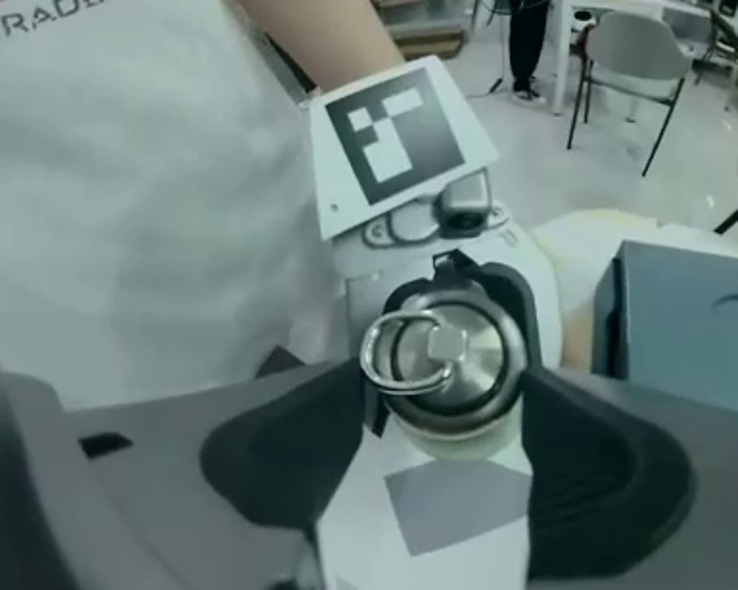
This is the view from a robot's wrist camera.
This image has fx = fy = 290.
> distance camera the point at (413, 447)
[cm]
21.3
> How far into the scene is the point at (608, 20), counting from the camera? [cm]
45.9
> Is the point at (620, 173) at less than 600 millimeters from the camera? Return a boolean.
False
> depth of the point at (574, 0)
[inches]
27.3
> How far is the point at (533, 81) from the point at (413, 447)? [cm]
233.4
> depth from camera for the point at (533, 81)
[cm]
145.2
